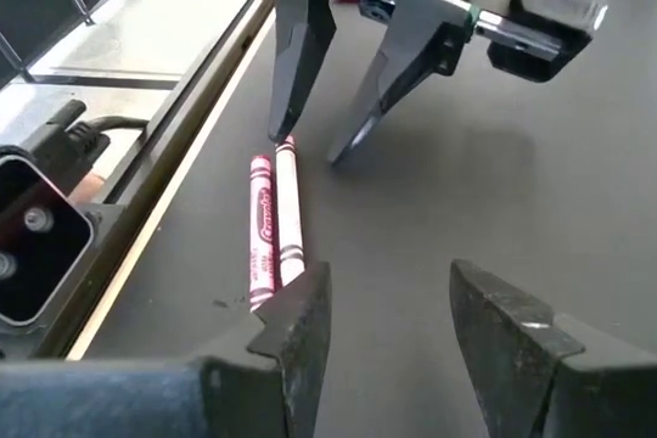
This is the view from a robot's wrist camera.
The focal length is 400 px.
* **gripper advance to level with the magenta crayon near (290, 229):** 0.047m
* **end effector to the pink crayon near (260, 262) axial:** 0.036m
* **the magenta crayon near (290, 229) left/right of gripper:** left
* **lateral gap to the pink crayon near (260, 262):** left: 0.046m
